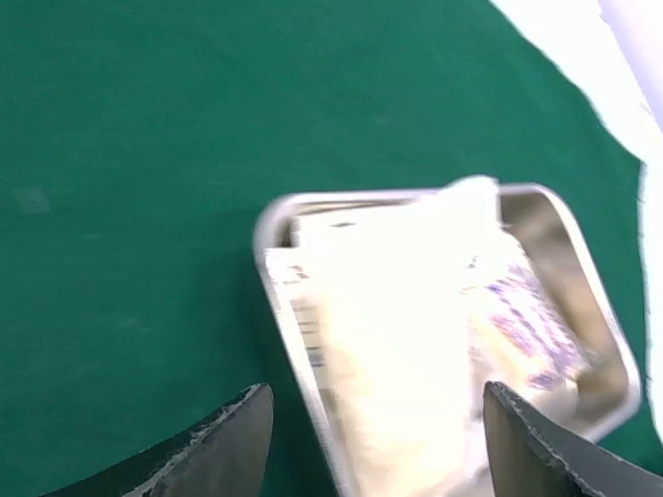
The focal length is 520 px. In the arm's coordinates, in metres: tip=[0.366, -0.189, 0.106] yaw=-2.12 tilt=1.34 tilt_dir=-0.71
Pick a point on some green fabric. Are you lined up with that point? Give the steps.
Green fabric: pixel (145, 111)
Going straight down, the gripper lands at: (253, 441)
Offset right in the image: about -0.072 m
Offset up in the image: about 0.138 m
Image right, in the arm's axes = (cos(yaw), sin(yaw)) = (cos(-2.12), sin(-2.12)) = (-0.522, -0.853)
Image up, in the arm's axes = (-sin(yaw), cos(yaw)) = (0.853, -0.522)
Move = offset right * image right + offset up * image up = -0.072 * (-0.522, -0.853) + 0.138 * (0.853, -0.522) = (0.155, -0.011) m
Goal = tip + move = (0.366, -0.189) + (0.155, -0.011) = (0.521, -0.200) m
Length of the move = sqrt(0.155^2 + (-0.011)^2) = 0.155 m
Lined up (within 0.02 m)? 0.155 >= 0.02, so no
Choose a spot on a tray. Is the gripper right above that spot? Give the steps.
Tray: pixel (537, 216)
Going straight down, the gripper lands at: (253, 441)
Offset right in the image: about 0.176 m
Offset up in the image: about 0.172 m
Image right, in the arm's axes = (cos(yaw), sin(yaw)) = (cos(-2.12), sin(-2.12)) = (-0.522, -0.853)
Image up, in the arm's axes = (-sin(yaw), cos(yaw)) = (0.853, -0.522)
Move = offset right * image right + offset up * image up = 0.176 * (-0.522, -0.853) + 0.172 * (0.853, -0.522) = (0.055, -0.240) m
Goal = tip + move = (0.366, -0.189) + (0.055, -0.240) = (0.421, -0.429) m
Length of the move = sqrt(0.055^2 + (-0.240)^2) = 0.246 m
Lined up (within 0.02 m)? 0.246 >= 0.02, so no
